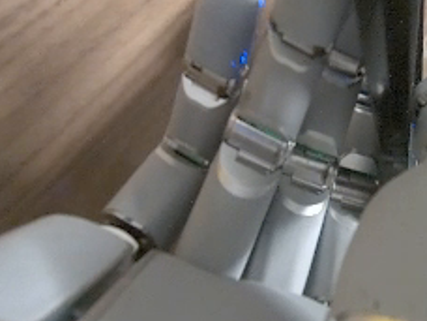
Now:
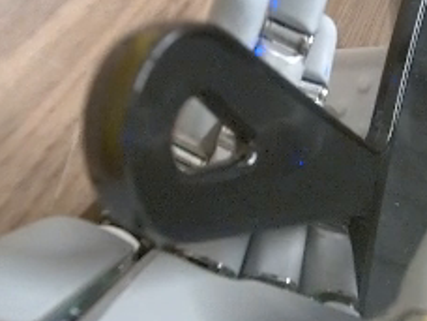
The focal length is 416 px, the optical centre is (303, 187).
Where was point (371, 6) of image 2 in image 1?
hidden
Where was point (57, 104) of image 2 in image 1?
out of view
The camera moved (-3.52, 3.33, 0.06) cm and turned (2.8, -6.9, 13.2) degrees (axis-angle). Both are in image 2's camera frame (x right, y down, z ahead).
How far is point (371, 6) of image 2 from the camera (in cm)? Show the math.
Match in image 1: hidden, so can't triangulate
Estimated depth ~ 28.7 cm
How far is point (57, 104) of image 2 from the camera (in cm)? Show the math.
Match in image 1: out of view, so can't triangulate
Estimated depth ~ 11.0 cm
